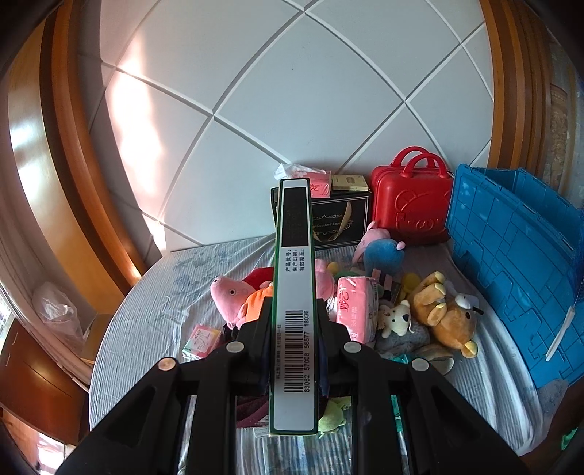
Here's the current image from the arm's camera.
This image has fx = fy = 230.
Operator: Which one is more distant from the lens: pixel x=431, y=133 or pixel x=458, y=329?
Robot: Pixel x=431, y=133.
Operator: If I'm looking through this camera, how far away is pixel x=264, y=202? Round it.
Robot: Roughly 0.73 meters.
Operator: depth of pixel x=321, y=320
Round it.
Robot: Roughly 0.09 meters.
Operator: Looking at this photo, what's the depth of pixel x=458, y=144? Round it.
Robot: Roughly 0.63 meters.
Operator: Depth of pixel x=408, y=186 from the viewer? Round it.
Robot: Roughly 0.53 meters.
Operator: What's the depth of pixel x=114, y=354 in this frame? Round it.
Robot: Roughly 0.43 meters.
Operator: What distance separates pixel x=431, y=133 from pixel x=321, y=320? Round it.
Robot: Roughly 0.84 meters.
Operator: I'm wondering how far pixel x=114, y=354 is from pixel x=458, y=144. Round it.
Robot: Roughly 1.37 meters.
